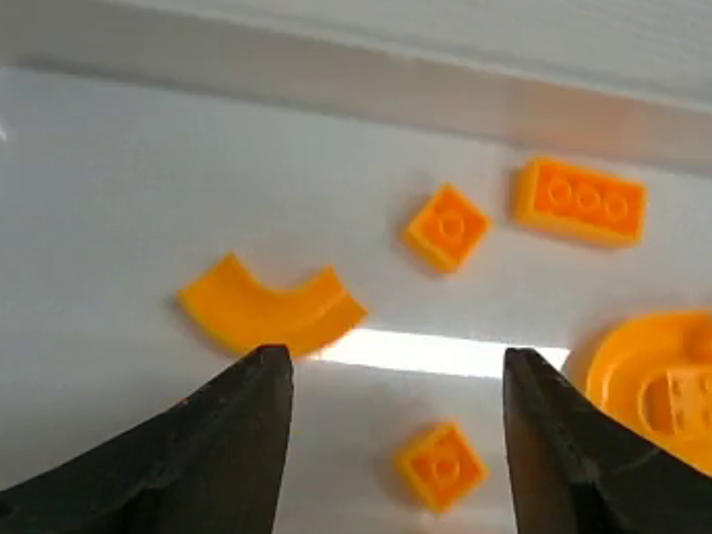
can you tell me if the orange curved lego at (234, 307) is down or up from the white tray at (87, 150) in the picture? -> down
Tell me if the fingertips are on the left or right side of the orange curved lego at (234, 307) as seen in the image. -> right
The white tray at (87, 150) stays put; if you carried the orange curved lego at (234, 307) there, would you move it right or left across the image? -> left
